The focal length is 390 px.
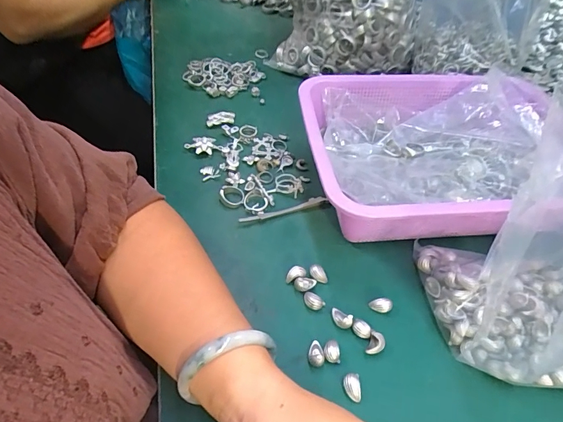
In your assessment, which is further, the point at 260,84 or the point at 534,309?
the point at 260,84

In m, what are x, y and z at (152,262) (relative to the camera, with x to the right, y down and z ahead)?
(-0.094, 0.038, 0.282)

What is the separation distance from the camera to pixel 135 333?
0.922 ft

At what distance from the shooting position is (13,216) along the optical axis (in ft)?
0.653

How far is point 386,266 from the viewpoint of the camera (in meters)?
0.382

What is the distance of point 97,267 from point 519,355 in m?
0.329

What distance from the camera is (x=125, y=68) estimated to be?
0.849 m

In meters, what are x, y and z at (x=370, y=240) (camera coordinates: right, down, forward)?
(0.088, 0.029, 0.381)

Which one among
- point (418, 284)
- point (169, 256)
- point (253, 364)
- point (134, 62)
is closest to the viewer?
point (253, 364)

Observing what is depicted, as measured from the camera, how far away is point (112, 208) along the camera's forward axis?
27.8 cm

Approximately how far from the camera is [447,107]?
470 mm

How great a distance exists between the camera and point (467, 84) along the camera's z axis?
0.473m

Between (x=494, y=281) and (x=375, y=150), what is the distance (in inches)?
7.37

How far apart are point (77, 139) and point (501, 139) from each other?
16.05 inches

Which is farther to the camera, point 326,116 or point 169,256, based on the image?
point 326,116

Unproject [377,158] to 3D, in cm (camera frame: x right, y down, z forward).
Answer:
(10.6, -5.9, 42.7)

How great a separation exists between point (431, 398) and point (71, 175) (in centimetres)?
30.7

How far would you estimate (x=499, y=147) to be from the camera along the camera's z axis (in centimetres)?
41.4

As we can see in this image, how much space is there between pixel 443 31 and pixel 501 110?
0.680ft

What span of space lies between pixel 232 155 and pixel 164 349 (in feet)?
0.828

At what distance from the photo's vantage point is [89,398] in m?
0.196

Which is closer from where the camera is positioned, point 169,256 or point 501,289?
point 169,256

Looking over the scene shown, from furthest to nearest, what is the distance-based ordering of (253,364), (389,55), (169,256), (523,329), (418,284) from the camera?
(389,55), (418,284), (523,329), (169,256), (253,364)
